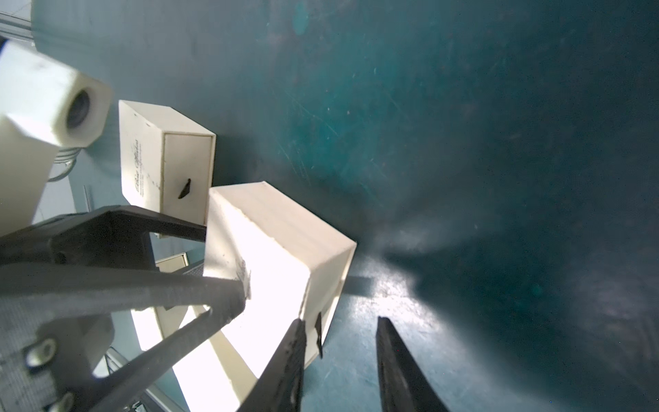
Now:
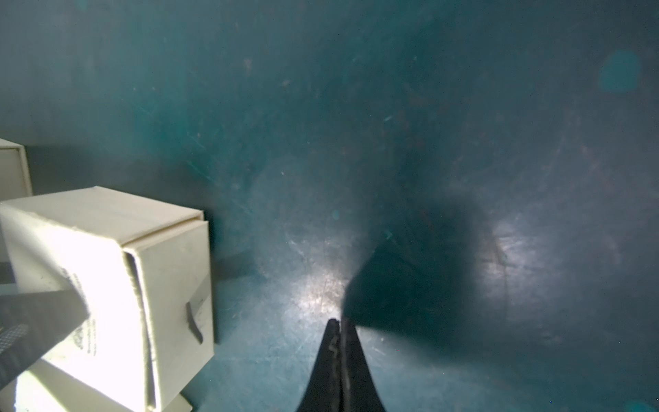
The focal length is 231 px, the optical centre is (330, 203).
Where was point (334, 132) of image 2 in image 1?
[567, 206]
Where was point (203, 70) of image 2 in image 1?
[409, 105]
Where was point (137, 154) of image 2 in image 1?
[312, 165]
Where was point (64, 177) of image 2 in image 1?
[240, 165]
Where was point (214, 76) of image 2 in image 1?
[420, 113]
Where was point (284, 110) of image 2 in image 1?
[501, 166]
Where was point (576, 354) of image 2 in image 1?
out of view
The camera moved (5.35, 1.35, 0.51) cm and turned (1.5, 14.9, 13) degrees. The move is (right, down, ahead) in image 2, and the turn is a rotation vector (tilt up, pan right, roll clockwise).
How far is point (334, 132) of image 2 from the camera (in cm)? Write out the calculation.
Same point in image 1: (567, 206)
Lens distortion: small
With the camera's turn undone = (567, 206) rotated by (-1.5, -14.9, -13) degrees = (464, 173)
Parallax in x = 464 - 334 = 130 px
Pixels from centre = 464 - 330 = 134 px
Depth = (focal length * move right - pixels from centre * move ahead) / parallax = (231 * 5.35 - 134 * 0.51) / 130 = (1235.85 - 68.34) / 130 = 1167.51 / 130 = 9.0 cm
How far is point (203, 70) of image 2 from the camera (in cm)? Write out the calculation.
Same point in image 1: (409, 105)
Lens distortion: small, but non-square pixels can throw off triangulation
Estimated depth: about 10.0 cm
